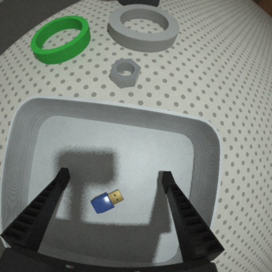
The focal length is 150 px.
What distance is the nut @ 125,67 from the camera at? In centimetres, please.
17.3 cm
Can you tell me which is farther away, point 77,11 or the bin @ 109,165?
point 77,11
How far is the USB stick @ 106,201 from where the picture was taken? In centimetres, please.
13.5 cm
